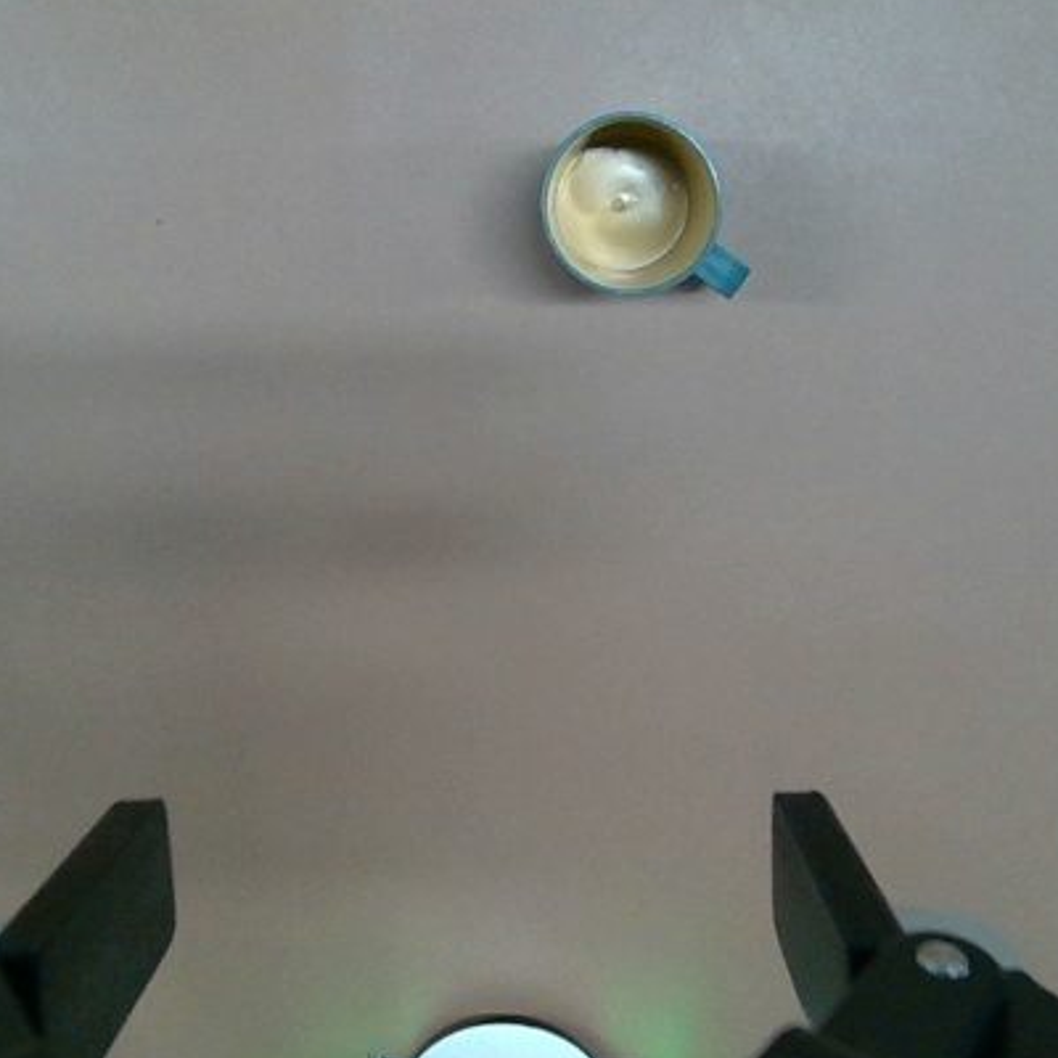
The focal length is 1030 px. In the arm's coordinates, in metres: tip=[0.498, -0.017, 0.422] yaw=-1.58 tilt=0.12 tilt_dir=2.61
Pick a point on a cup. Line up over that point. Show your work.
Cup: pixel (633, 207)
Spot straight below the gripper: (560, 379)
Offset right in the image ≈ 0.041 m
Offset up in the image ≈ 0.094 m
Image right, in the arm's axes = (cos(yaw), sin(yaw)) = (cos(-1.58), sin(-1.58)) = (-0.009, -1.000)
Image up, in the arm's axes = (-sin(yaw), cos(yaw)) = (1.000, -0.009)
Move = offset right * image right + offset up * image up = 0.041 * (-0.009, -1.000) + 0.094 * (1.000, -0.009) = (0.094, -0.042) m
Target = tip + move = (0.498, -0.017) + (0.094, -0.042) = (0.592, -0.059) m
Distance to move = sqrt(0.094^2 + (-0.042)^2) = 0.103 m
Lined up to begin with (within 0.02 m)? 0.103 >= 0.02, so no
